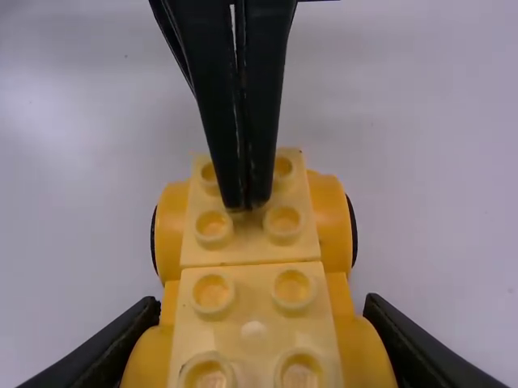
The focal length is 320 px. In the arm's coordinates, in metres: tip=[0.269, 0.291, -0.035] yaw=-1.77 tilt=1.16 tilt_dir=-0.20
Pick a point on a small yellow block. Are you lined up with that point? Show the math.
Small yellow block: pixel (254, 327)
Going straight down, the gripper lands at: (262, 313)
Offset right in the picture ≈ -0.001 m
Offset up in the picture ≈ -0.015 m
Picture right, in the arm's axes = (cos(yaw), sin(yaw)) = (cos(-1.77), sin(-1.77)) = (-0.198, -0.980)
Picture up, in the arm's axes = (-sin(yaw), cos(yaw)) = (0.980, -0.198)
Move = offset right × picture right + offset up × picture up = -0.001 × (-0.198, -0.980) + (-0.015) × (0.980, -0.198) = (-0.015, 0.004) m
Goal = tip + move = (0.269, 0.291) + (-0.015, 0.004) = (0.254, 0.295) m
Length of the move = √((-0.015)² + 0.004²) = 0.016 m
Lined up (within 0.02 m)? 0.016 < 0.02, so yes
